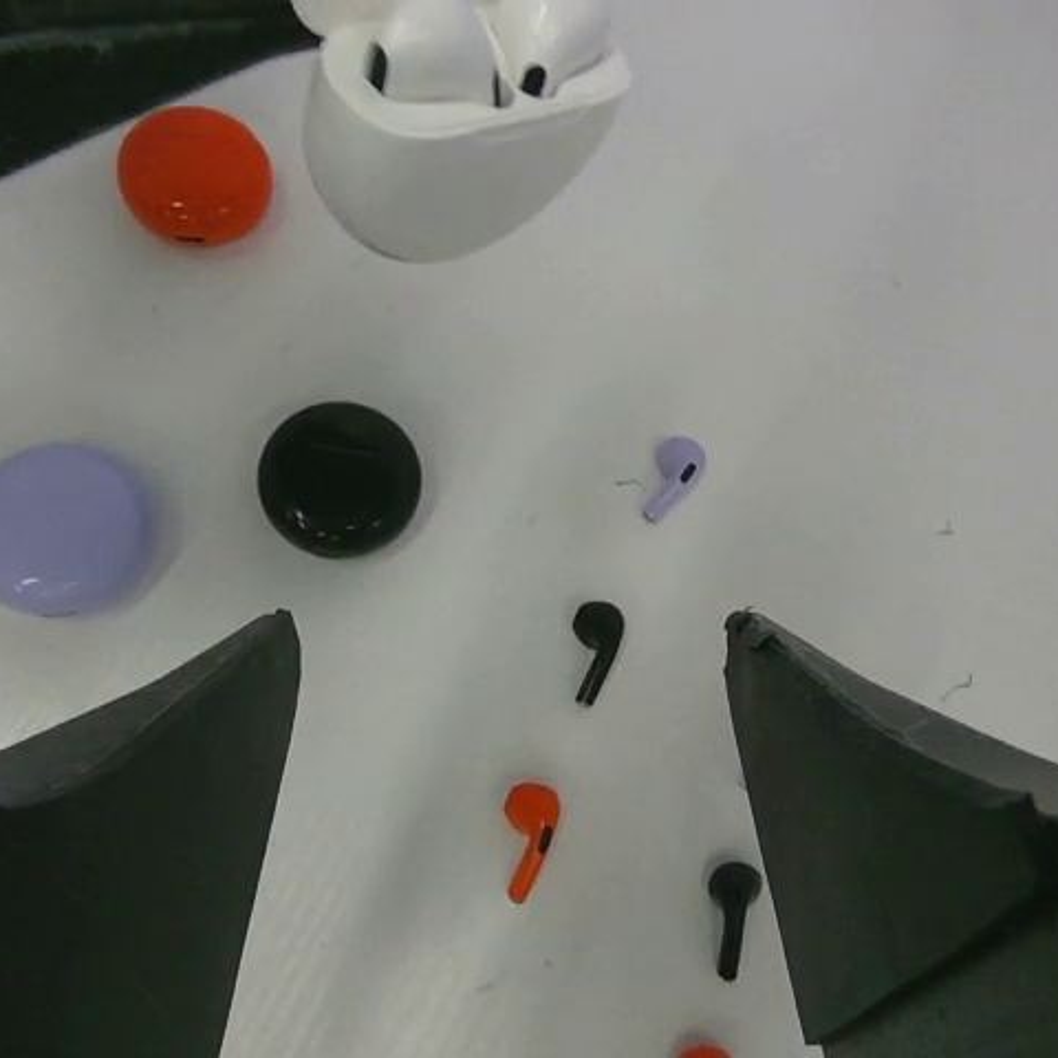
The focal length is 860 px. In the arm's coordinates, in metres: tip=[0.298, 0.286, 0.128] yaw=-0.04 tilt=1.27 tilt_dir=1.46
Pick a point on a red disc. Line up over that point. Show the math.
Red disc: at (195, 175)
Spot straight below the gripper: (431, 727)
Gap right in the picture ≈ -0.086 m
Gap up in the picture ≈ 0.170 m
Picture right, in the arm's axes = (cos(yaw), sin(yaw)) = (cos(-0.04), sin(-0.04)) = (0.999, -0.040)
Picture up, in the arm's axes = (-sin(yaw), cos(yaw)) = (0.040, 0.999)
Move = gap right × picture right + gap up × picture up = -0.086 × (0.999, -0.040) + 0.170 × (0.040, 0.999) = (-0.079, 0.173) m
Target = tip + move = (0.298, 0.286) + (-0.079, 0.173) = (0.219, 0.459) m
Length of the move = √((-0.079)² + 0.173²) = 0.190 m
Already lined up (within 0.02 m)? 0.190 ≥ 0.02, so no
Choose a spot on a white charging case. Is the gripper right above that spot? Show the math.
White charging case: at (457, 155)
Spot straight below the gripper: (431, 727)
Gap right in the picture ≈ -0.019 m, ignoring height (the point only appears right of the landing spot because of the viewpoint)
Gap up in the picture ≈ 0.045 m
Picture right, in the arm's axes = (cos(yaw), sin(yaw)) = (cos(-0.04), sin(-0.04)) = (0.999, -0.040)
Picture up, in the arm's axes = (-sin(yaw), cos(yaw)) = (0.040, 0.999)
Move = gap right × picture right + gap up × picture up = -0.019 × (0.999, -0.040) + 0.045 × (0.040, 0.999) = (-0.017, 0.046) m
Target = tip + move = (0.298, 0.286) + (-0.017, 0.046) = (0.281, 0.332) m
Length of the move = √((-0.017)² + 0.046²) = 0.049 m
Lined up (within 0.02 m)? 0.049 ≥ 0.02, so no
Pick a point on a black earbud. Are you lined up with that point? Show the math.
Black earbud: at (596, 646)
Spot straight below the gripper: (431, 727)
Gap right in the picture ≈ 0.050 m
Gap up in the picture ≈ 0.026 m
Picture right, in the arm's axes = (cos(yaw), sin(yaw)) = (cos(-0.04), sin(-0.04)) = (0.999, -0.040)
Picture up, in the arm's axes = (-sin(yaw), cos(yaw)) = (0.040, 0.999)
Move = gap right × picture right + gap up × picture up = 0.050 × (0.999, -0.040) + 0.026 × (0.040, 0.999) = (0.051, 0.024) m
Target = tip + move = (0.298, 0.286) + (0.051, 0.024) = (0.349, 0.310) m
Length of the move = √(0.051² + 0.024²) = 0.056 m
Lined up (within 0.02 m)? 0.056 ≥ 0.02, so no
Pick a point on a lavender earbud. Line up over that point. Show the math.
Lavender earbud: at (675, 474)
Spot straight below the gripper: (431, 727)
Gap right in the picture ≈ 0.077 m
Gap up in the picture ≈ 0.083 m
Picture right, in the arm's axes = (cos(yaw), sin(yaw)) = (cos(-0.04), sin(-0.04)) = (0.999, -0.040)
Picture up, in the arm's axes = (-sin(yaw), cos(yaw)) = (0.040, 0.999)
Move = gap right × picture right + gap up × picture up = 0.077 × (0.999, -0.040) + 0.083 × (0.040, 0.999) = (0.080, 0.080) m
Target = tip + move = (0.298, 0.286) + (0.080, 0.080) = (0.378, 0.366) m
Length of the move = √(0.080² + 0.080²) = 0.113 m
Already lined up (within 0.02 m)? 0.113 ≥ 0.02, so no
